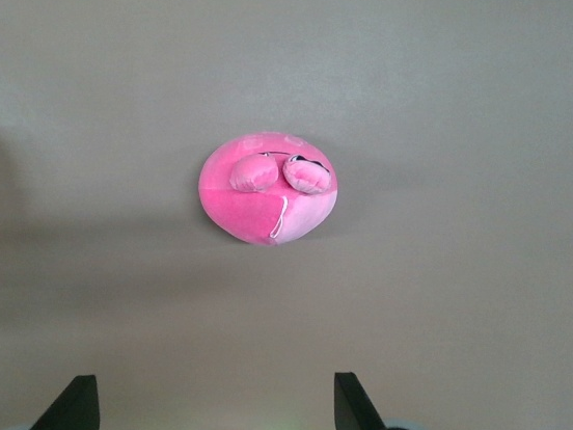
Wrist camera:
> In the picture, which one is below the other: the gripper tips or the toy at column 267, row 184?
the gripper tips
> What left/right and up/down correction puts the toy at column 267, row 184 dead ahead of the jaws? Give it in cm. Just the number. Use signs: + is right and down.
+4.0, -8.3
